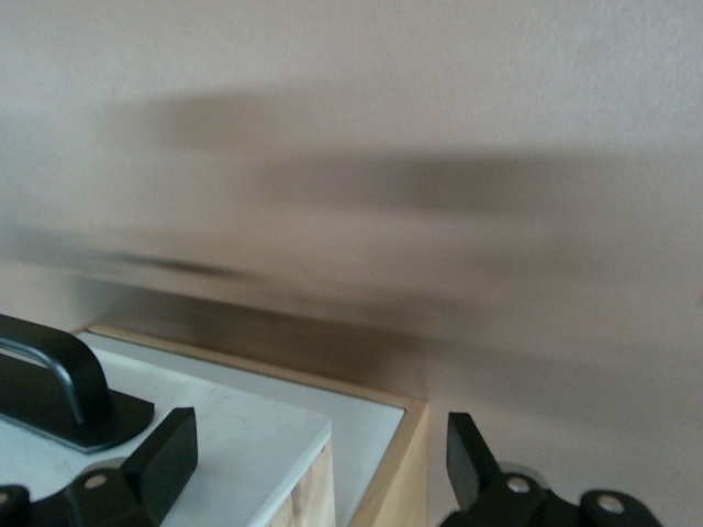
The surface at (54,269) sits 409 millimetres from the camera.
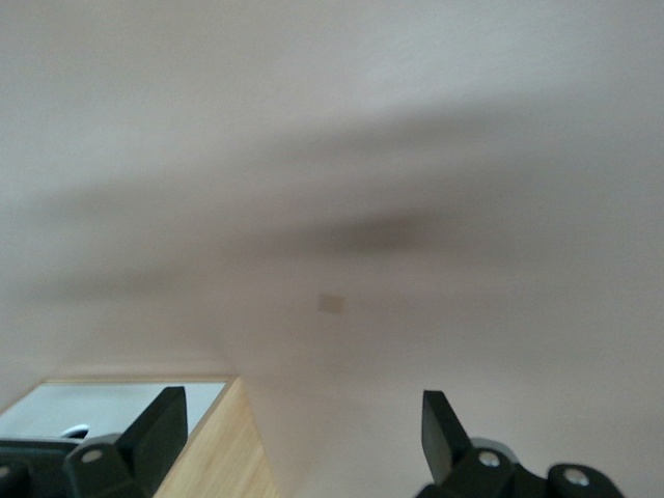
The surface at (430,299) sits 428 millimetres from the camera.
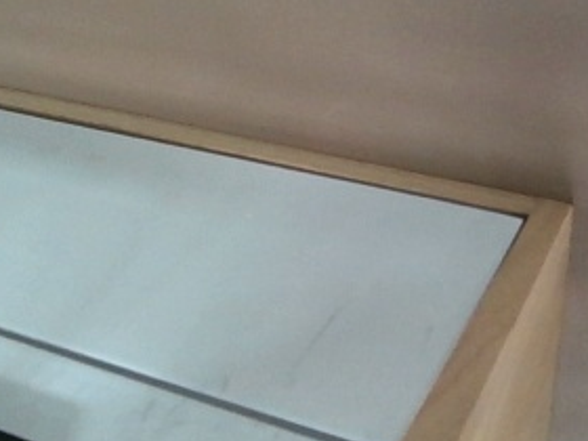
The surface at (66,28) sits 311 millimetres from the camera.
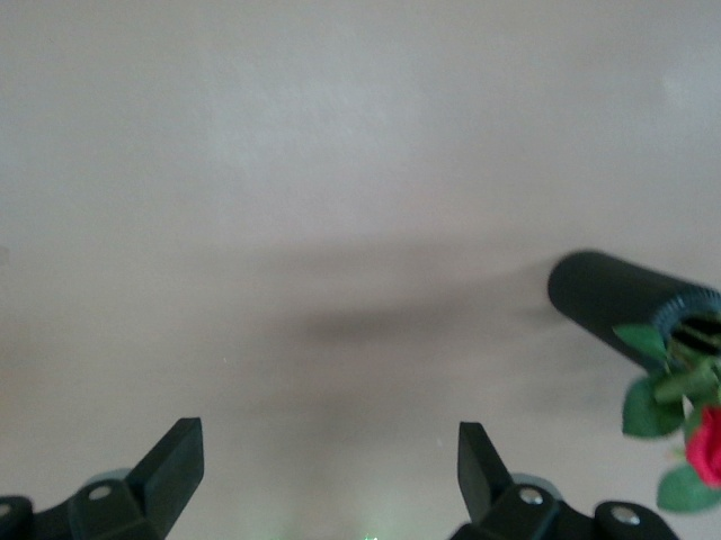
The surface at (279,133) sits 515 millimetres from the camera.
